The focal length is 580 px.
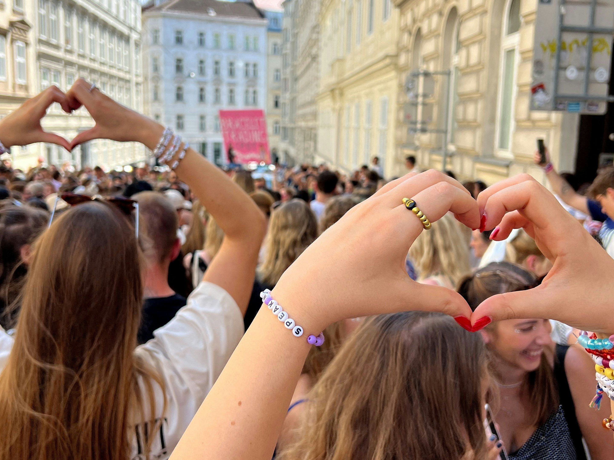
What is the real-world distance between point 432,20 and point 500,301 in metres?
11.7

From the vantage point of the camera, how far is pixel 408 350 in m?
1.46

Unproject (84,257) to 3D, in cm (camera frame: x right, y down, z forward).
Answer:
(-59, 7, 155)

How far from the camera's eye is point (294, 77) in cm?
5689

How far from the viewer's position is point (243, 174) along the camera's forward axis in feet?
23.0

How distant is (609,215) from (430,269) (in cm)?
150

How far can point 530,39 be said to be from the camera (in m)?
6.96

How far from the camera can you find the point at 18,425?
1494 millimetres

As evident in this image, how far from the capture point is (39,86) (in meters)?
29.1

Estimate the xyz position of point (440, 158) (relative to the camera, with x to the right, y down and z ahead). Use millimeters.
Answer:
(2517, -1355, 11102)

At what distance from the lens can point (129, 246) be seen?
1648 mm

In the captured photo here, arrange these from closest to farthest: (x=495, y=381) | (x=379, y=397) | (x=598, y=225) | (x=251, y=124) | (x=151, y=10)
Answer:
(x=379, y=397)
(x=495, y=381)
(x=598, y=225)
(x=251, y=124)
(x=151, y=10)

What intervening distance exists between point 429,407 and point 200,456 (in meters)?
0.75

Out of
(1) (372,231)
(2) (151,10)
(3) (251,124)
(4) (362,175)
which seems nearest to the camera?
(1) (372,231)

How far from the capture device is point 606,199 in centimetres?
400

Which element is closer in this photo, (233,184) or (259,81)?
(233,184)

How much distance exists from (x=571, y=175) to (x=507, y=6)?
3633 mm

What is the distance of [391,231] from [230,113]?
16.3m

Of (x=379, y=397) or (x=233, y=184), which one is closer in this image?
(x=379, y=397)

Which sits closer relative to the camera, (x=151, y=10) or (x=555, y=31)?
(x=555, y=31)

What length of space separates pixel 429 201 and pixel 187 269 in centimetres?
345

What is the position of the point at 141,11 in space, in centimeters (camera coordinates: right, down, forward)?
(-1623, -2141, 5698)

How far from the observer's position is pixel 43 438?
1492mm
